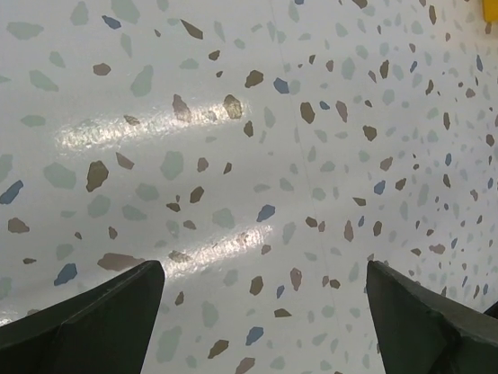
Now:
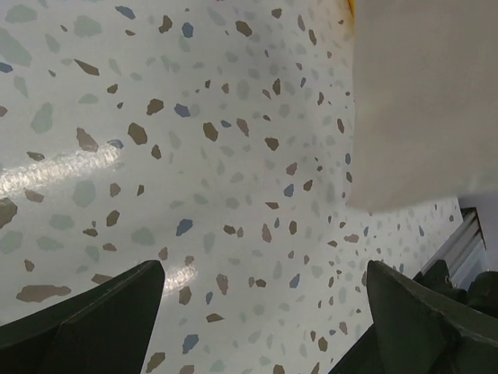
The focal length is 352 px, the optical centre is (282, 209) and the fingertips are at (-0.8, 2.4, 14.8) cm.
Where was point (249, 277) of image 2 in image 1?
[324, 275]
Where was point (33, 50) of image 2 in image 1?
[142, 7]
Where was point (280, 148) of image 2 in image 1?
[377, 139]
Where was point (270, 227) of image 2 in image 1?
[353, 225]
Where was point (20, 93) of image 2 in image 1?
[124, 51]
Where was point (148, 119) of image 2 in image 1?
[246, 92]
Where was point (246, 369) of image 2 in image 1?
[306, 371]
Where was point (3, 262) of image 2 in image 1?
[89, 227]
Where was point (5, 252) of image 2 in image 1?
[93, 216]
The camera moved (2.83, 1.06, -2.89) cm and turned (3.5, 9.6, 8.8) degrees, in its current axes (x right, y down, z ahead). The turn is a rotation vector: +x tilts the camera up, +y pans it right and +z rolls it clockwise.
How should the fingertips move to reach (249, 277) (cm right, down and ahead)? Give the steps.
Same point in image 1: (324, 275)
Lens distortion: small
With the camera's turn undone = (324, 275) rotated by (-3.5, -9.6, -8.8) degrees = (276, 294)
Shift in x = 276 - 249 = 27 px
Pixels from centre = 276 - 282 = -6 px
Depth = (focal length * move right - pixels from centre * move ahead) / shift = (352 * 2.83 - (-6) * (-2.89)) / 27 = (996.16 - 17.34) / 27 = 978.82 / 27 = 36.3 cm
Right of the camera = (x - centre x) * depth / focal length = (249 - 282) * 36.3 / 352 = -3.4 cm
Down from the camera = (y - centre y) * depth / focal length = (277 - 209) * 36.3 / 352 = 7.0 cm
Offset = (right, down, depth) - fingertips = (-3.4, 7.0, 36.3) - (-0.8, 2.4, 14.8) = (-2.6, 4.6, 21.5) cm
Between the fingers? no
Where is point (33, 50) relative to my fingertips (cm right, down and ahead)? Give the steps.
Same point in image 1: (142, 7)
Lens distortion: too large to triangulate
Depth ~ 25.0 cm
Right of the camera ~ -18.0 cm
Down from the camera ~ -11.5 cm
Offset = (right, down, depth) - fingertips = (-18.0, -11.5, 25.0) - (-0.8, 2.4, 14.8) = (-17.2, -13.9, 10.2) cm
Between the fingers? no
